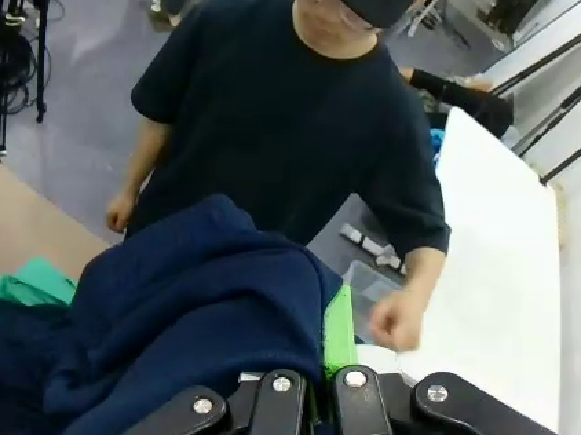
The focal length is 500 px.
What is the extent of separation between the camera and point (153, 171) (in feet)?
3.40

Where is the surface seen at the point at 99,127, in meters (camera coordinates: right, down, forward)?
(-0.850, -0.387, 2.086)

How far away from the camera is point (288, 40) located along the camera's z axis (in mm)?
756

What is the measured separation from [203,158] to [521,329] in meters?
1.01

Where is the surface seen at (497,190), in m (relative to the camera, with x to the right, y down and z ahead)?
(0.717, -0.090, 1.633)

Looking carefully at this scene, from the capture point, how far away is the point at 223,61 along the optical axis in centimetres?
79.0

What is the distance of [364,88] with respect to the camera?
2.584 ft

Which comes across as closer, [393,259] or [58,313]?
[58,313]

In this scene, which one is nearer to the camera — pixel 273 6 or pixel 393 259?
pixel 273 6

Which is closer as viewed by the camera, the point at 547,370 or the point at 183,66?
the point at 183,66

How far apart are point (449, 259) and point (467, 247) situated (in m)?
0.10

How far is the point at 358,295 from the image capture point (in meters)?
2.22

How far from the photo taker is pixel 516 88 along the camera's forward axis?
145.79 inches

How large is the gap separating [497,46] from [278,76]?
5.25 metres

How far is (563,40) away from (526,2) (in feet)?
7.82

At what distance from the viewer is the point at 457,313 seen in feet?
4.02

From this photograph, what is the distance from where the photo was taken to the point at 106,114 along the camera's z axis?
7.010 ft
